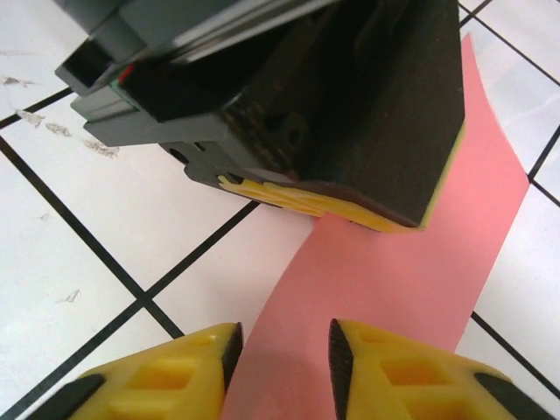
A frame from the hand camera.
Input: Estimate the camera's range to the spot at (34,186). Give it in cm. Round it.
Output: 14 cm
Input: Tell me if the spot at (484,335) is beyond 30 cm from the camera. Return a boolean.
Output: false
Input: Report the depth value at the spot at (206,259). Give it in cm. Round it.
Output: 15 cm
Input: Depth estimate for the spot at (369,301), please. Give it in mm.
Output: 155 mm
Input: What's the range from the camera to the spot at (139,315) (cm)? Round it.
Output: 13 cm
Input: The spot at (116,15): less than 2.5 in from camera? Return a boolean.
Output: true
